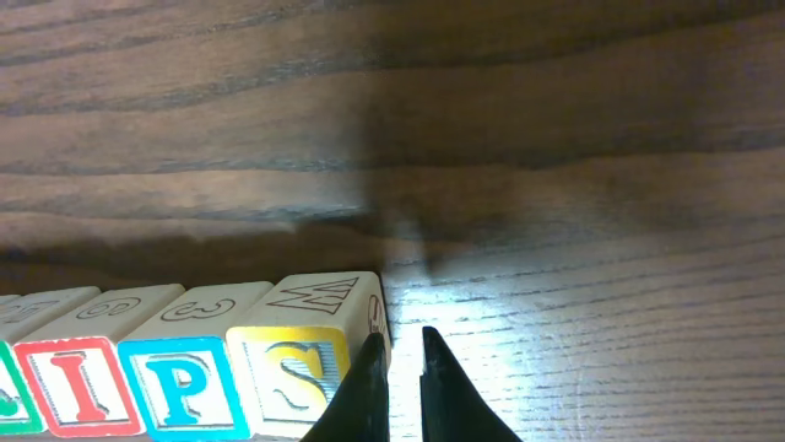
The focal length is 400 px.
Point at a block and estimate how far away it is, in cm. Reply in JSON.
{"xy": [296, 339], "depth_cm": 8.9}
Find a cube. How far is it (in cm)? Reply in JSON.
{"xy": [173, 351], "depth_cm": 9.5}
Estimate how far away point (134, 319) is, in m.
0.106
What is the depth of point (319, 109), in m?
0.105
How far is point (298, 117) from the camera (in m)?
0.106
